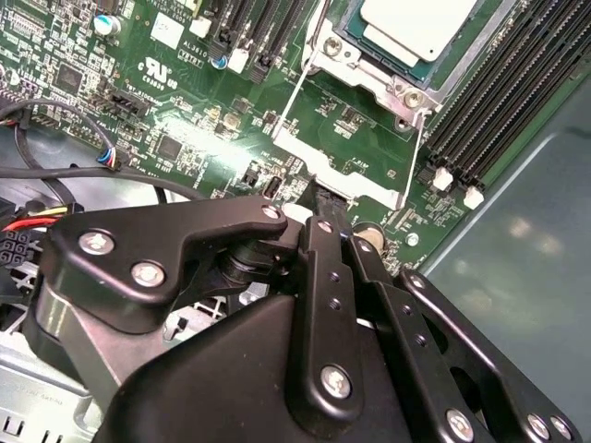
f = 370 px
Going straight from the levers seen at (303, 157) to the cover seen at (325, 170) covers 0.014 m.
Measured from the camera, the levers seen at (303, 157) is 0.198 m away.
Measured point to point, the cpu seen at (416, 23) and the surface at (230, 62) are 0.084 m apart.
